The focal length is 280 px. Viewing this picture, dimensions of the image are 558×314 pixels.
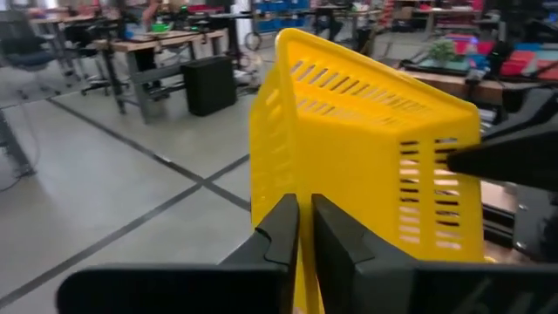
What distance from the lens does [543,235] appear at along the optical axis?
412 mm

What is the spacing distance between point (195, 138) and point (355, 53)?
2.762 m

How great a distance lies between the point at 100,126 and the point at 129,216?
185.5 centimetres

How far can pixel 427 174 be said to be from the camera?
21.5 cm

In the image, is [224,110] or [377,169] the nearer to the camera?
[377,169]

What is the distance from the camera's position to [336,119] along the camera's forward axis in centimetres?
20.2

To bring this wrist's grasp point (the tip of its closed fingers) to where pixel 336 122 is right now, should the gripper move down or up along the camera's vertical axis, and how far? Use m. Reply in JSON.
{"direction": "up", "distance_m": 0.045}

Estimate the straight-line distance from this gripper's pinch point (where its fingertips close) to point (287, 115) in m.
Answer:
0.039

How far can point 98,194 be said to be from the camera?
210.6cm

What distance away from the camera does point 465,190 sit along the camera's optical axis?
0.654 ft

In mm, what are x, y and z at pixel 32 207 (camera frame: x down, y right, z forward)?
(347, -1793, 2016)

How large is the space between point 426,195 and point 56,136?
379.1cm

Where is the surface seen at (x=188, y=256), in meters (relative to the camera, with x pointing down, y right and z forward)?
(0.532, -0.501, 1.531)

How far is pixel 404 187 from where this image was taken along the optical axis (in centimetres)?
22.3

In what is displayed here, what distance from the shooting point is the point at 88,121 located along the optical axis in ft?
10.925

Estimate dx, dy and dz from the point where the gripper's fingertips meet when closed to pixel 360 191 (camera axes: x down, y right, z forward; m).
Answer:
(0.004, 0.048, 0.096)

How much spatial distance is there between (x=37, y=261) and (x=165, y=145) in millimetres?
1331

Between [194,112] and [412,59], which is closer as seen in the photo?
[412,59]

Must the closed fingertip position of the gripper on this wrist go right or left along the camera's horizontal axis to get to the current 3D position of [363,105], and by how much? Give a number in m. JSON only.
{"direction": "right", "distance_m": 0.048}

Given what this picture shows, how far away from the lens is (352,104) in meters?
0.194

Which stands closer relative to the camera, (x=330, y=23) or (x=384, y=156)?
(x=384, y=156)

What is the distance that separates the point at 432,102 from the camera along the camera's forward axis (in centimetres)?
20.3

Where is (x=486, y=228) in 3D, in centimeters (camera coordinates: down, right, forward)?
(11.0, 32.9, 44.5)

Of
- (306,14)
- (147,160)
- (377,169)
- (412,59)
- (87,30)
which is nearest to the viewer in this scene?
(377,169)

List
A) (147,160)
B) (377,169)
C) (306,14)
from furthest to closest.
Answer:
(306,14), (147,160), (377,169)

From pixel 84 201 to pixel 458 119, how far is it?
2425 millimetres

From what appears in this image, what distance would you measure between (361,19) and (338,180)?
5.516 meters
